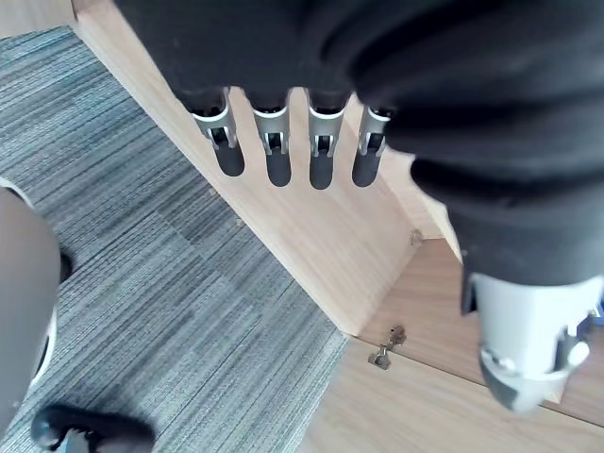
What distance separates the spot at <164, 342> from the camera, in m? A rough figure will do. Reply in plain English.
The camera sees the spot at <164, 342> at a depth of 0.55 m.
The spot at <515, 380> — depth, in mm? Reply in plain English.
The range from the camera to the spot at <515, 380> is 67 mm.
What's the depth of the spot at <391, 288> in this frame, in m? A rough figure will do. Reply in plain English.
The depth of the spot at <391, 288> is 0.75 m.
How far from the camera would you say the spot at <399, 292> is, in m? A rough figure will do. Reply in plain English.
The range from the camera to the spot at <399, 292> is 0.72 m.
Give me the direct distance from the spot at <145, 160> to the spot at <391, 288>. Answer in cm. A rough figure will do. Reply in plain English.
The segment joining the spot at <145, 160> and the spot at <391, 288> has a length of 64 cm.
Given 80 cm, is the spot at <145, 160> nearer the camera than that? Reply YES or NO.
YES.
